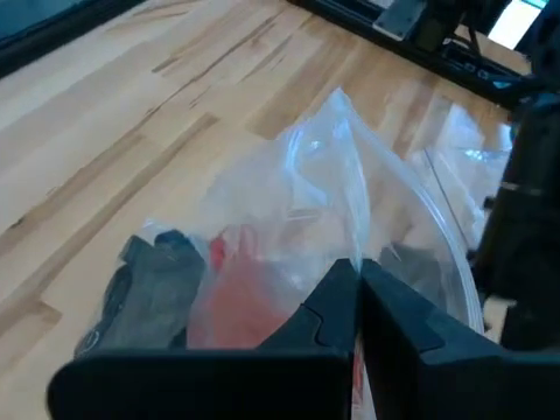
the surface at x=351, y=92 depth (from camera) (cm):
49
far object the surface at x=1, y=19 vs the surface at x=243, y=98:
surface at x=1, y=19
line length the surface at x=35, y=36 to the surface at x=152, y=23 (cm):
13
the surface at x=91, y=183 z distance from camera (cm):
36
depth of the surface at x=152, y=23 (cm):
50
the surface at x=167, y=167 z-depth (cm):
38
